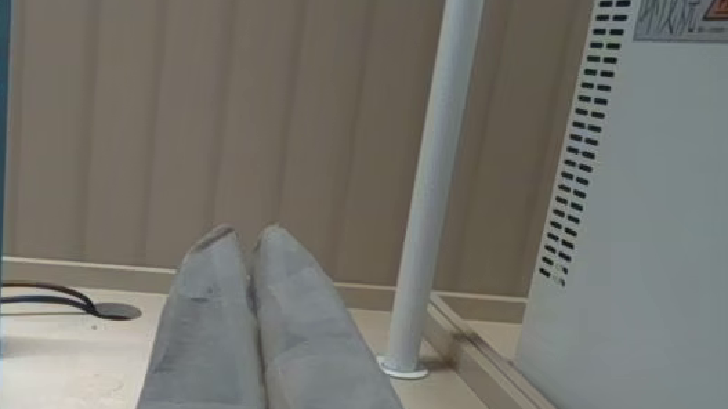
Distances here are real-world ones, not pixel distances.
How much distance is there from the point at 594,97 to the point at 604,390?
24.0 cm

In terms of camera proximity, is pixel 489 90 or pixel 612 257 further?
pixel 489 90

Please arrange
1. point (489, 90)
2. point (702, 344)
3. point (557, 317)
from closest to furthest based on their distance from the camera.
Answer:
point (702, 344), point (557, 317), point (489, 90)

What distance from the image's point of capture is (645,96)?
0.74m

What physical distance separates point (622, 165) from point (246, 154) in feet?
1.39

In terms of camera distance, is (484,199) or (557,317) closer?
(557,317)

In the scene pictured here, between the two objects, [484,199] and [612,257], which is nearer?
[612,257]

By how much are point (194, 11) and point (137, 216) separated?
0.23 m

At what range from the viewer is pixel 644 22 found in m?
0.76

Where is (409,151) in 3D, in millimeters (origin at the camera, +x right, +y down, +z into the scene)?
(46, -58, 1065)

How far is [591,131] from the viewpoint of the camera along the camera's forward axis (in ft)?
2.65

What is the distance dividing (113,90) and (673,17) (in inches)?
21.42

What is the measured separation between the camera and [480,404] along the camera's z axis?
2.775ft

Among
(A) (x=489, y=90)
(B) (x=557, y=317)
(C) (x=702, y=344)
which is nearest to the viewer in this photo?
(C) (x=702, y=344)

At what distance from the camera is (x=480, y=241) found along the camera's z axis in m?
1.11

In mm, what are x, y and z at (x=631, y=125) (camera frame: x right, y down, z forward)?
(196, -57, 753)

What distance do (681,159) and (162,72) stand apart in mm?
532

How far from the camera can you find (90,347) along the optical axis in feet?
2.67

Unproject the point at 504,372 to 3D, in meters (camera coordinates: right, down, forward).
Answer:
(0.126, 0.157, 0.871)

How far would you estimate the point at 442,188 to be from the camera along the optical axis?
0.86 meters

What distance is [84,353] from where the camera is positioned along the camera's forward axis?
2.610 ft

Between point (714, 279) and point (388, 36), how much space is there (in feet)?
1.64

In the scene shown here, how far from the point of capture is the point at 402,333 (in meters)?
0.88
